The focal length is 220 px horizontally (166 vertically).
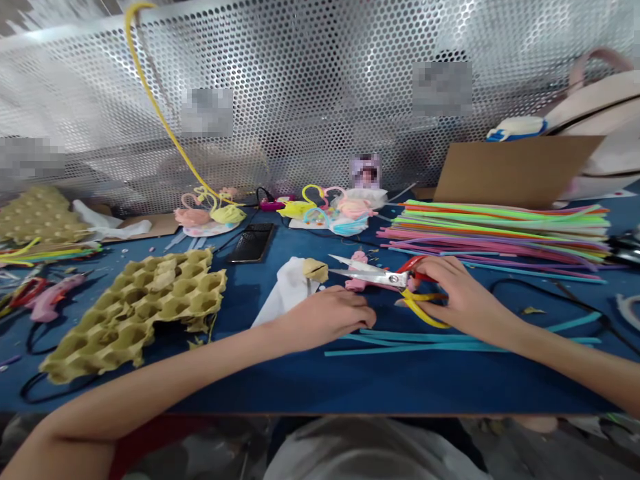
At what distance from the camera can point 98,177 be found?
563 mm

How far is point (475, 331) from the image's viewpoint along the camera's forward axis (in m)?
0.23

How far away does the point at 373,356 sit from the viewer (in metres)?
0.27

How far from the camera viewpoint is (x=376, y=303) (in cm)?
33.8

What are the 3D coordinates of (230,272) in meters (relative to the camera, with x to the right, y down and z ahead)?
(-0.183, 0.088, 0.439)

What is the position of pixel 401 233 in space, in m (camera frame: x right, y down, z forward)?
(0.165, -0.019, 0.442)

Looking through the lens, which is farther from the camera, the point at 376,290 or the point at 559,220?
the point at 559,220

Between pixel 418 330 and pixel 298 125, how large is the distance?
57.3 cm

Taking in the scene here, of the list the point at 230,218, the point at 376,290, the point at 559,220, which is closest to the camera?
the point at 376,290

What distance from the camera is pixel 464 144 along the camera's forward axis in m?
0.41

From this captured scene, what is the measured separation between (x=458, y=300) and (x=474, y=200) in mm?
359

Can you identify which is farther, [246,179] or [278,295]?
[246,179]

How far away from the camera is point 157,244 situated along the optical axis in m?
0.57

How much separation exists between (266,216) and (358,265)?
438 mm

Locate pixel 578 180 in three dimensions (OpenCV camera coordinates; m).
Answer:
(0.482, -0.146, 0.415)

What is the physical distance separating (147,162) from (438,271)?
75.2 cm

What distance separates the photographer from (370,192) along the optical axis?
0.56m

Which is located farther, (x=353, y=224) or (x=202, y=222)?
(x=202, y=222)

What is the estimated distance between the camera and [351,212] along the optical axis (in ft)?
1.64

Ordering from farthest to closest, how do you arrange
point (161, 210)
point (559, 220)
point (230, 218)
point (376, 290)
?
point (161, 210), point (230, 218), point (559, 220), point (376, 290)

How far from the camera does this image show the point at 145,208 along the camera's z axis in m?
0.69

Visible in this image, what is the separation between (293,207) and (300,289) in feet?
0.89

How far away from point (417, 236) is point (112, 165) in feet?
2.58
